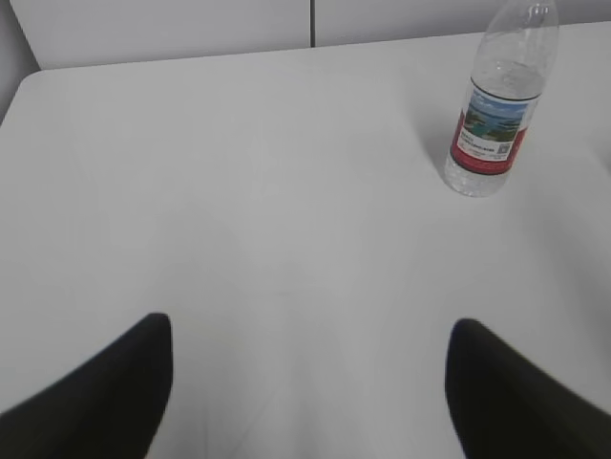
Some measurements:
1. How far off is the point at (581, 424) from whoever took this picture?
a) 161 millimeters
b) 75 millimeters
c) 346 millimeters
b
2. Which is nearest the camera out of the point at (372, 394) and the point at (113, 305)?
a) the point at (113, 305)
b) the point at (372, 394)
b
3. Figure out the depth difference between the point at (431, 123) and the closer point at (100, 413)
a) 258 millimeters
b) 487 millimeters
b
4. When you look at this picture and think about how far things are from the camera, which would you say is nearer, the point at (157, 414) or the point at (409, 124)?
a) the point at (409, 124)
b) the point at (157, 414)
b
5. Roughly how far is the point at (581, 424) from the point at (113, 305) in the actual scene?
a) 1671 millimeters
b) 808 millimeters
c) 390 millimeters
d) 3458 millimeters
c
